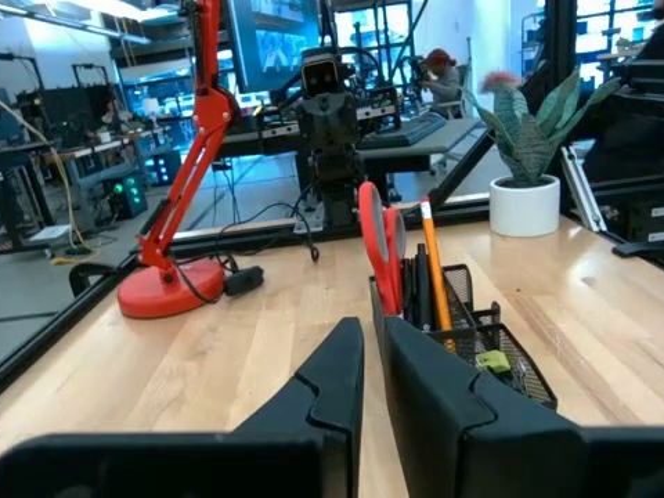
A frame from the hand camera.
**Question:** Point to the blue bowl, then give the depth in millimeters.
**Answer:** no blue bowl visible

